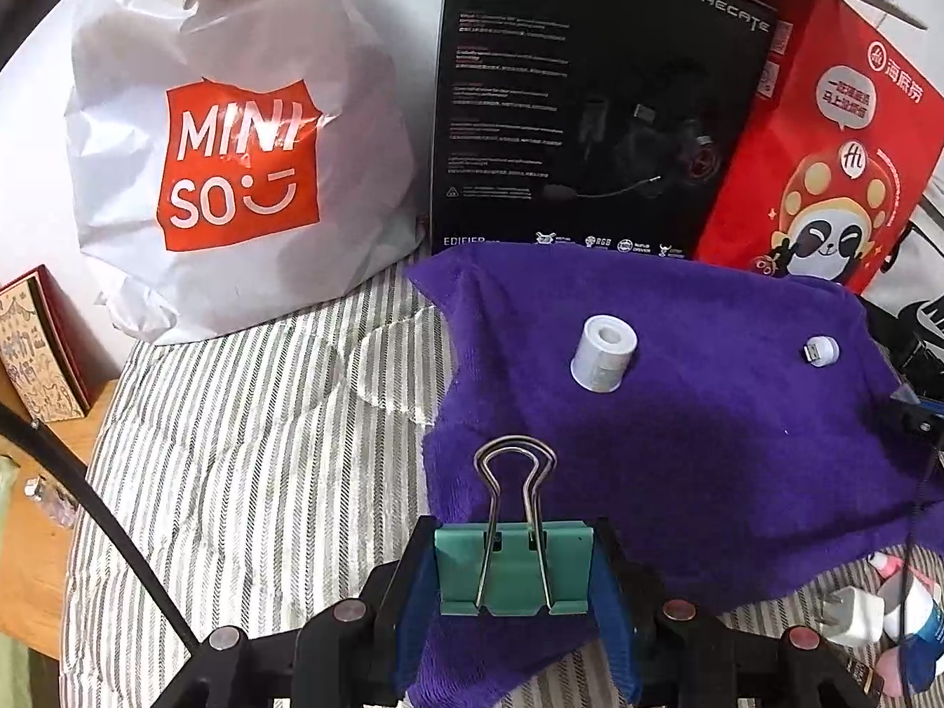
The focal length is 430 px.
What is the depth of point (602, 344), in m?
0.211
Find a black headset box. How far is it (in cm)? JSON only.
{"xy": [599, 75], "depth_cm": 19.0}
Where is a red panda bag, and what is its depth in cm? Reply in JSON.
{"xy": [818, 123], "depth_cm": 19.4}
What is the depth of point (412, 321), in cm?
25.6
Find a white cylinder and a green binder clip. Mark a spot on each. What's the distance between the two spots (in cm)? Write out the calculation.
White cylinder: at (607, 344), depth ≈ 21.2 cm
Green binder clip: at (502, 569), depth ≈ 10.7 cm
Gap in the image plane ≈ 9.2 cm
Depth gap = 21.2 − 10.7 = 10.5 cm
Distance = √(gap in the image plane² + depth gap²) = √(9.2² + 10.5²) = 14.0 cm
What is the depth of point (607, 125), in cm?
22.0
